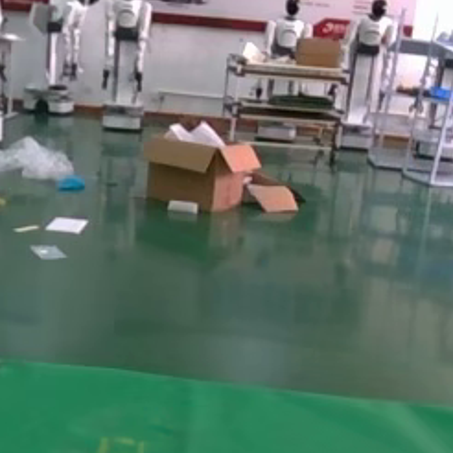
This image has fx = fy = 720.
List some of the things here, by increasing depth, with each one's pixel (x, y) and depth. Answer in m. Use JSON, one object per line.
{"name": "brown cardboard piece", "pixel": [210, 177], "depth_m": 4.144}
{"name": "brown cardboard piece", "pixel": [310, 52], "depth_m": 6.326}

